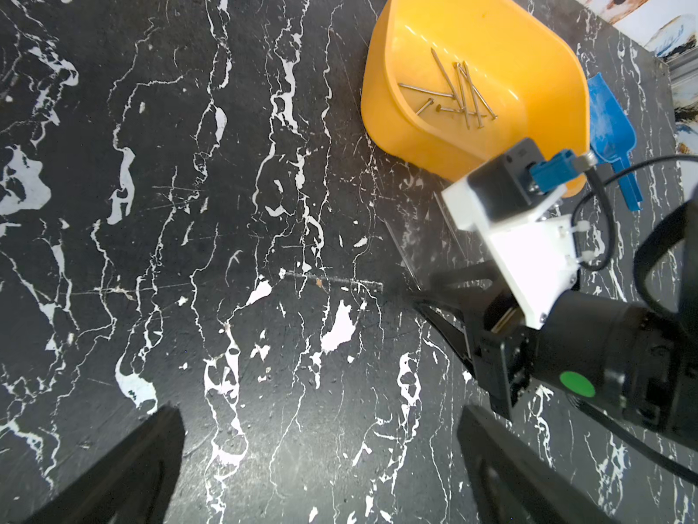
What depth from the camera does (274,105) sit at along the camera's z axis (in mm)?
241

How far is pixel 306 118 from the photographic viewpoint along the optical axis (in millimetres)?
253

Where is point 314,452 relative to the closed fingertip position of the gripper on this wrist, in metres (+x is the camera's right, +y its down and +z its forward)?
(-0.019, 0.090, 0.133)

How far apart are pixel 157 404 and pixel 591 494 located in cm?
46.6

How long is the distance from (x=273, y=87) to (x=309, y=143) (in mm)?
53

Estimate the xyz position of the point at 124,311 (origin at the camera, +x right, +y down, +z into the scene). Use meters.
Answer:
(-0.149, 0.030, 0.181)

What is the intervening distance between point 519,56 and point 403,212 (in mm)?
211

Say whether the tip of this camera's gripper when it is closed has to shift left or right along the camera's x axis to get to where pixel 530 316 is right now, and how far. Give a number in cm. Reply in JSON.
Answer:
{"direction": "right", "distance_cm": 11.6}

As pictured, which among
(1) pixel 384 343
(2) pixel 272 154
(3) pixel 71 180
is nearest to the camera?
(3) pixel 71 180

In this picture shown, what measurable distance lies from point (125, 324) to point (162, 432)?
0.138 metres

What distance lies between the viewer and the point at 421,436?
27.3 centimetres

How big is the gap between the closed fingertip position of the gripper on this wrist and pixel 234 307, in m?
0.140

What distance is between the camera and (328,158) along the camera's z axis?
0.259 m

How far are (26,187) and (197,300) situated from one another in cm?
12.2

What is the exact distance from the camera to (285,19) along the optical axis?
25.3 centimetres

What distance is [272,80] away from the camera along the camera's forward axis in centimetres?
24.3

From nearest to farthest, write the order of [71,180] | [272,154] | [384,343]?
[71,180]
[272,154]
[384,343]

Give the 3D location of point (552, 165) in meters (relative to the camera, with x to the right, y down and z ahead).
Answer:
(0.102, -0.046, 0.157)

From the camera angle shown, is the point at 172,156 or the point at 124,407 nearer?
the point at 124,407

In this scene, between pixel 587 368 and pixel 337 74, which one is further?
pixel 337 74

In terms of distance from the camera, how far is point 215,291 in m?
0.207

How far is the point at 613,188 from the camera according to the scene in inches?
17.97

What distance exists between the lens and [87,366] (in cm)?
17.0

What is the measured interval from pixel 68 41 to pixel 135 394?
228 mm

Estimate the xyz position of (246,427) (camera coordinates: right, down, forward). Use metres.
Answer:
(-0.075, 0.112, 0.208)

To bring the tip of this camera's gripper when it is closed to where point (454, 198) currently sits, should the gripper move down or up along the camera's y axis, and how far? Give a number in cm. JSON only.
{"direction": "up", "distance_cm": 8.6}

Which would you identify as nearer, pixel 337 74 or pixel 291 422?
pixel 291 422
